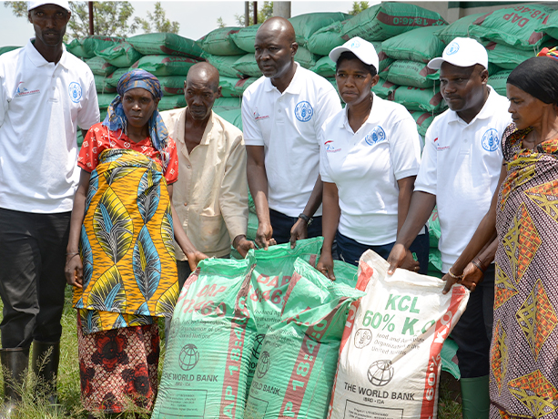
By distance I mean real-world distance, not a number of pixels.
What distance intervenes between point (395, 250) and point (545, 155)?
0.72 m

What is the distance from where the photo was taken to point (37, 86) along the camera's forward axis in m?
2.81

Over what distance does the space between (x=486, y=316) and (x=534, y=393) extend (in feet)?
1.53

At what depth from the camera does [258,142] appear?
305 cm

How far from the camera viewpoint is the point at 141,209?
8.55 ft

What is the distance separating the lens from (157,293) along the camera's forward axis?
8.59 ft

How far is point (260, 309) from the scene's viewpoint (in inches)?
103

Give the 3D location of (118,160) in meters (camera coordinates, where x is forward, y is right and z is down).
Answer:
(2.60, -0.68, -0.21)

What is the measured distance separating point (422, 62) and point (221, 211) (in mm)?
1529

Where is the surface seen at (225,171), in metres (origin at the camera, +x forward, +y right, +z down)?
(3.08, -0.27, -0.19)

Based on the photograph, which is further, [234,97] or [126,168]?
[234,97]

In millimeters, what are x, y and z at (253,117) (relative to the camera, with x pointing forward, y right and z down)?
(3050, -127, -461)

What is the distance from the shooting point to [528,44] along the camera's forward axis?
310 centimetres

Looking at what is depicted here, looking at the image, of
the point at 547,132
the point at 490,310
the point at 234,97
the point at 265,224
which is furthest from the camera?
the point at 234,97

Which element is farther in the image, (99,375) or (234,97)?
(234,97)

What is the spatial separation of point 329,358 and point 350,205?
2.18 ft

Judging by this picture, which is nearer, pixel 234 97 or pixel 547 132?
pixel 547 132

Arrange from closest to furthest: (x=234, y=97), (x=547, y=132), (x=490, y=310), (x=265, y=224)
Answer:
(x=547, y=132), (x=490, y=310), (x=265, y=224), (x=234, y=97)

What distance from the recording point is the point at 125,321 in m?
2.57

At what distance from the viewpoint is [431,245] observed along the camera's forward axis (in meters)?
3.35

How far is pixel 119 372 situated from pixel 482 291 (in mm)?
1531

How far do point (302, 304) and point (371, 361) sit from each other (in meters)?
0.39

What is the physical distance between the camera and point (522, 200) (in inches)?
77.1
